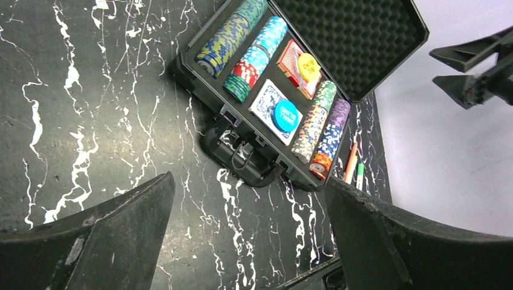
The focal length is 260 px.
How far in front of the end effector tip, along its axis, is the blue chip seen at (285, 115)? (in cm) 21.4
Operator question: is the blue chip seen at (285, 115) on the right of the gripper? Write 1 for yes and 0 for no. 1
